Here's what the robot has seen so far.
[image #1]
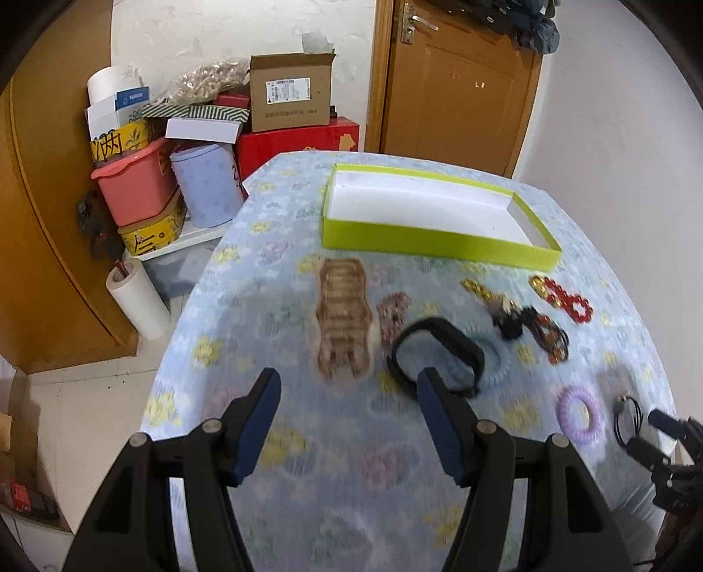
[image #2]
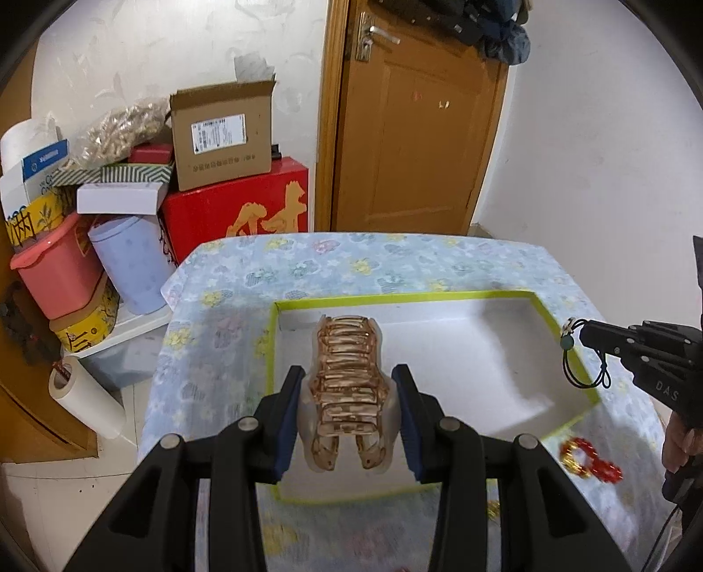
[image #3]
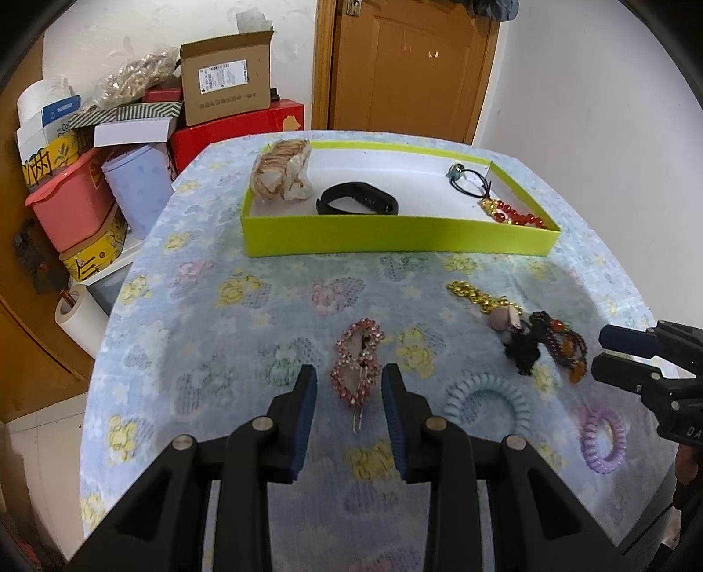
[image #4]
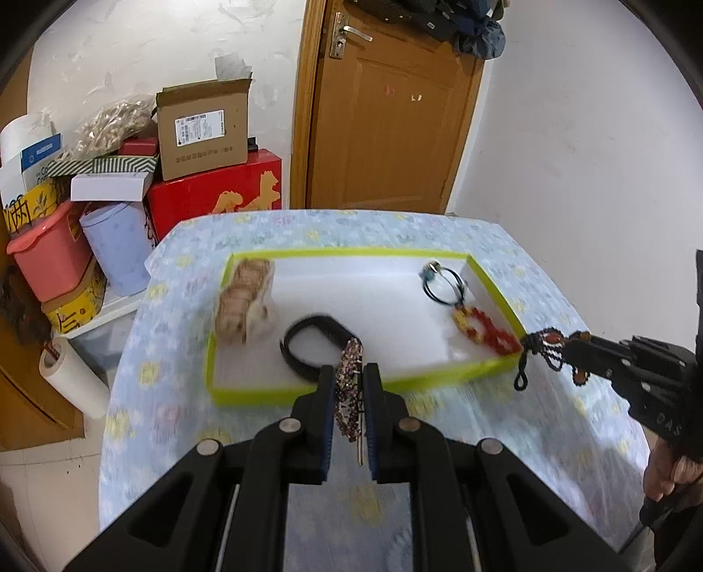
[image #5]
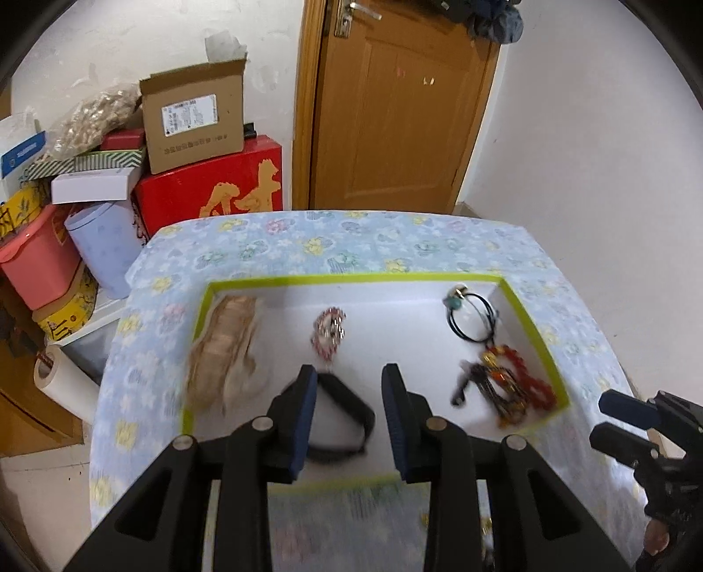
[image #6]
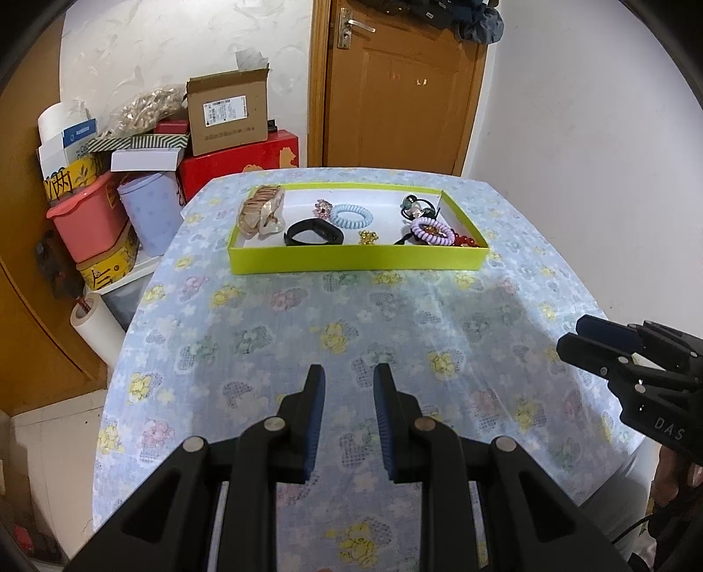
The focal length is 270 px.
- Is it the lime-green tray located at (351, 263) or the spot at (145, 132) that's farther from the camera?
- The spot at (145, 132).
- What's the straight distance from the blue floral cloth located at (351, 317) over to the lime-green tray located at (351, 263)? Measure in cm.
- 6 centimetres.
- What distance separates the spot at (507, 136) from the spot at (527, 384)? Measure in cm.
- 142 centimetres.
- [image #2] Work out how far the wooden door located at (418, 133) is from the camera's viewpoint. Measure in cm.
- 85 centimetres.
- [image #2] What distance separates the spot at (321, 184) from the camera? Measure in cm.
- 86 centimetres.
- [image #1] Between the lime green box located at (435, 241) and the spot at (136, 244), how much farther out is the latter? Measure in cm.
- 36 centimetres.
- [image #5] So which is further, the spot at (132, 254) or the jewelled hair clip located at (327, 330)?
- The spot at (132, 254).
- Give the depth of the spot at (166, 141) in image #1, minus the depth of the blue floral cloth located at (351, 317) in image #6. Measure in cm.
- 32 centimetres.
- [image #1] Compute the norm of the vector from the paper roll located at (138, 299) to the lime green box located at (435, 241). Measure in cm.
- 79 centimetres.
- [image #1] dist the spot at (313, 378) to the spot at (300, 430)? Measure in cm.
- 4 centimetres.
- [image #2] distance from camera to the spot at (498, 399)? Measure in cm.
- 19 centimetres.
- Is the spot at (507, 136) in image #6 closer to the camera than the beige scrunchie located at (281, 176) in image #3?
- No.
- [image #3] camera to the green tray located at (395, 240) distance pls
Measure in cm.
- 18 centimetres.
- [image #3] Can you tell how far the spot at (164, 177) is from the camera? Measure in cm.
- 52 centimetres.
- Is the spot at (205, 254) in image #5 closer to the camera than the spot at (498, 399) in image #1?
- No.
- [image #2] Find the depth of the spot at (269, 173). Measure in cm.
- 62 centimetres.
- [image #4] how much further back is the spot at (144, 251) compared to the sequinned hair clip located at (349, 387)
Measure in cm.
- 42 centimetres.
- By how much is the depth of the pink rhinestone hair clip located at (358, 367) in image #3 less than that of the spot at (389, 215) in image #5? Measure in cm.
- 22 centimetres.
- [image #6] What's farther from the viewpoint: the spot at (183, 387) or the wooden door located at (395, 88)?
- The wooden door located at (395, 88).
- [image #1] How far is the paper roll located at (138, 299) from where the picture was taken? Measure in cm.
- 61 centimetres.
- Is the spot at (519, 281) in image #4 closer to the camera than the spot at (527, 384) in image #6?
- No.
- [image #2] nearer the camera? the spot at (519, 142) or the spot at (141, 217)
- The spot at (141, 217).
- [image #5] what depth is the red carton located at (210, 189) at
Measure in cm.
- 58 centimetres.
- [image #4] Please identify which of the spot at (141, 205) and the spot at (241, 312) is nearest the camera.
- The spot at (241, 312).
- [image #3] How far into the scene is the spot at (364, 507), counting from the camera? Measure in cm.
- 9 centimetres.
